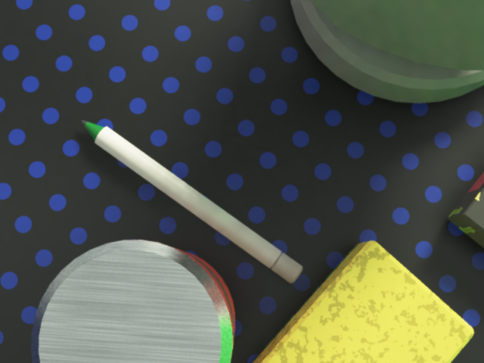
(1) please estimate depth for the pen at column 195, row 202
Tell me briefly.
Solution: Its depth is about 34.3 centimeters.
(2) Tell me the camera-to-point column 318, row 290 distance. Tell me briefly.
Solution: About 33.2 centimeters.
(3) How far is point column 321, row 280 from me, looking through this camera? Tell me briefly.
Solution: Its depth is about 34.8 centimeters.
